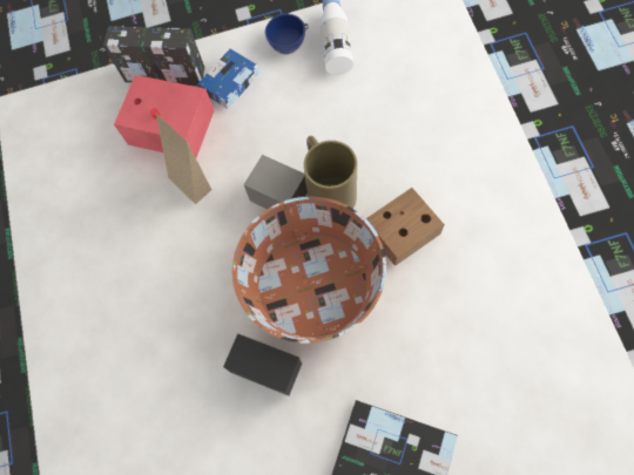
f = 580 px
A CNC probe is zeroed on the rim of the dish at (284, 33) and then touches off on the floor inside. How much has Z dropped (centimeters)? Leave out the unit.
2.2

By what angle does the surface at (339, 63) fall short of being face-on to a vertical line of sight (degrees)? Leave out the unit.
90

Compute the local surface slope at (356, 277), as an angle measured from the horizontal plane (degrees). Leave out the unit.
0

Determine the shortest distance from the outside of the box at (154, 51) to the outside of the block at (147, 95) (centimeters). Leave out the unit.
2.7

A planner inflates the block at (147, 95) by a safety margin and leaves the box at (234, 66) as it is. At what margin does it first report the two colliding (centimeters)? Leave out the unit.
1.5

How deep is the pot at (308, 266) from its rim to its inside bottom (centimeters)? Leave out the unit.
7.8

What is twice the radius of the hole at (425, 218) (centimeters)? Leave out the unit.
1.5

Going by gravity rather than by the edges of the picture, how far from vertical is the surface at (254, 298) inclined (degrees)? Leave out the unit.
15

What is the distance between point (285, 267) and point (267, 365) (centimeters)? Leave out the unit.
15.6

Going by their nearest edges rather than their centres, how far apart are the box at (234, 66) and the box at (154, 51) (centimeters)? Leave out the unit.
0.6

